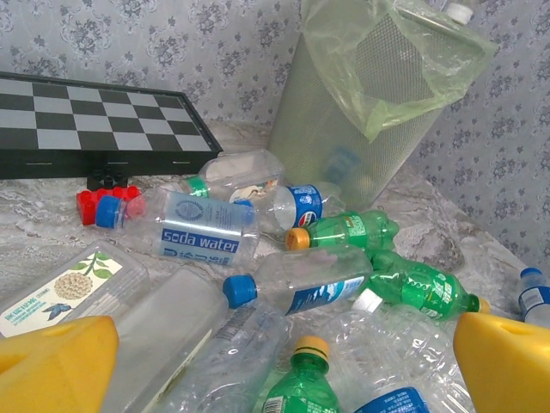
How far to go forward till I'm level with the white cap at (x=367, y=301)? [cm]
20
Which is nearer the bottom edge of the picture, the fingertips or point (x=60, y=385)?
point (x=60, y=385)
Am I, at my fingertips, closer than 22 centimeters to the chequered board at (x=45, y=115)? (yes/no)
no
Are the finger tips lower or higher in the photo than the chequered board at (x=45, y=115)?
lower
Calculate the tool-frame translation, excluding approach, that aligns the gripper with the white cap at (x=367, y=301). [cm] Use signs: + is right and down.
[9, 16]
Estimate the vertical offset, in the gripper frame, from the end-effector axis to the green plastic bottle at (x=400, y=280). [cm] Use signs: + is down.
17
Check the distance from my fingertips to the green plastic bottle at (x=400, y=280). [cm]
33
